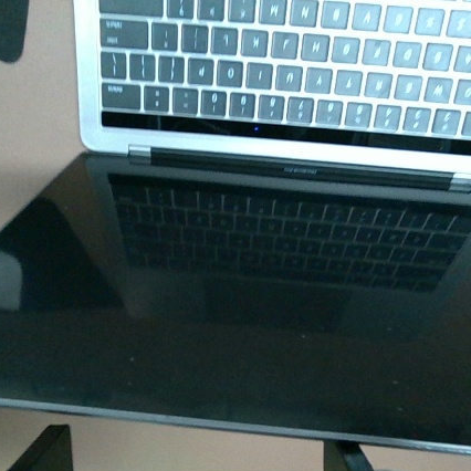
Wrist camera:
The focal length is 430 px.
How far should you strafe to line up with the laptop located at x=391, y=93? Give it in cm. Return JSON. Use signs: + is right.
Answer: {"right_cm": 11.5}
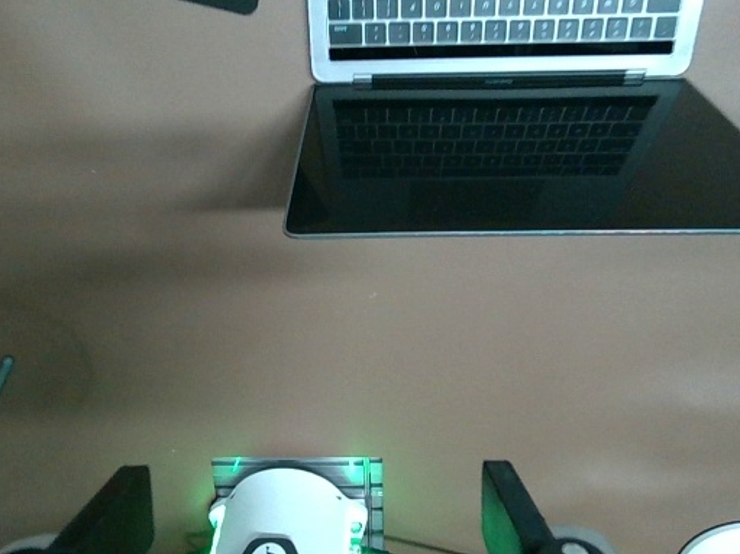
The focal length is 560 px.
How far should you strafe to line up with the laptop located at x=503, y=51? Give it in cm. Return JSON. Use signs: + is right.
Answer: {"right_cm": 12.8}
